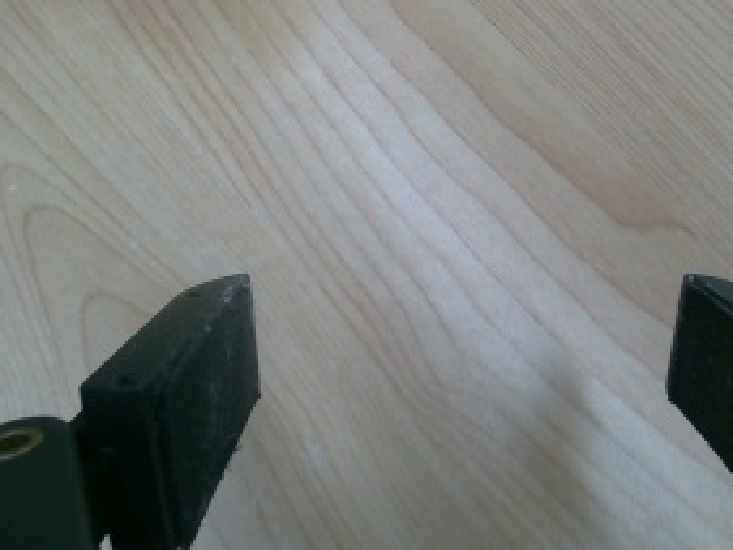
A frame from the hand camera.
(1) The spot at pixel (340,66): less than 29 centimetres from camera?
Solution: Yes.
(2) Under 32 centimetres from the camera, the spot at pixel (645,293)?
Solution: Yes.
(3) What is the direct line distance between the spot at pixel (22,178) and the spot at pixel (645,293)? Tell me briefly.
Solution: Around 16.5 centimetres, point to point.
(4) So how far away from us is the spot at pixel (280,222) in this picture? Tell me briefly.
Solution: That's 14.9 centimetres.
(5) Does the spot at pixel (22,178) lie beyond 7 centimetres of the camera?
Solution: Yes.
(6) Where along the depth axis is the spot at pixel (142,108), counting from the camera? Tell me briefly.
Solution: It's roughly 16.2 centimetres from the lens.
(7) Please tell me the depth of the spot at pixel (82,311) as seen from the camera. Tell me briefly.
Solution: 14.6 centimetres.
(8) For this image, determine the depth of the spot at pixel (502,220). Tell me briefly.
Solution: Around 14.4 centimetres.
